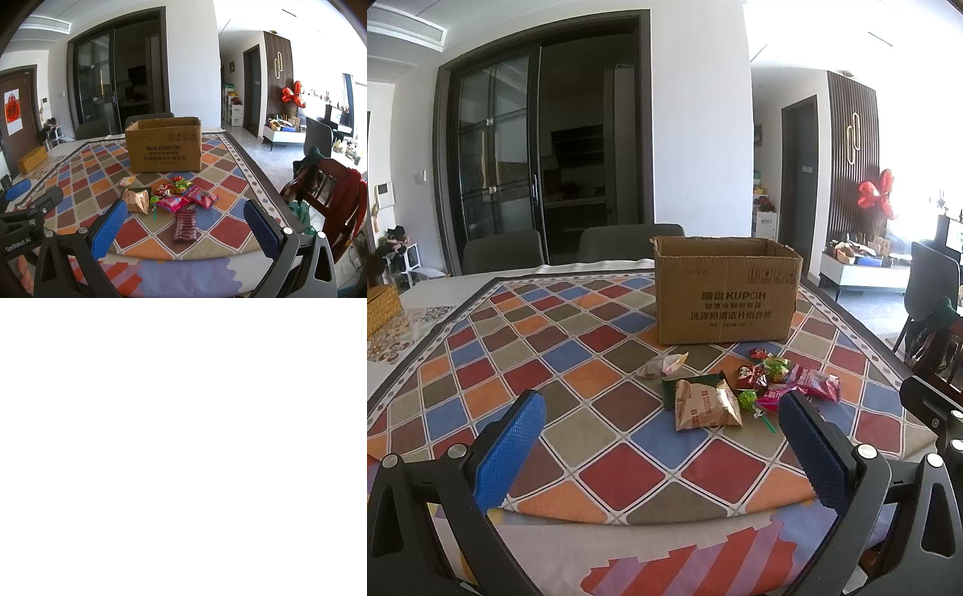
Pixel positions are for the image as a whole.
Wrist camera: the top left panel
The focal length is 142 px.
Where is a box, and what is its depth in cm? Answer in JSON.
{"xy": [164, 146], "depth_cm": 41.7}
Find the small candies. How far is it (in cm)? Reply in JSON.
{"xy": [174, 187], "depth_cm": 38.2}
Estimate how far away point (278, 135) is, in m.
2.038
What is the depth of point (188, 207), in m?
0.324
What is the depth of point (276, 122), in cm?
202.8
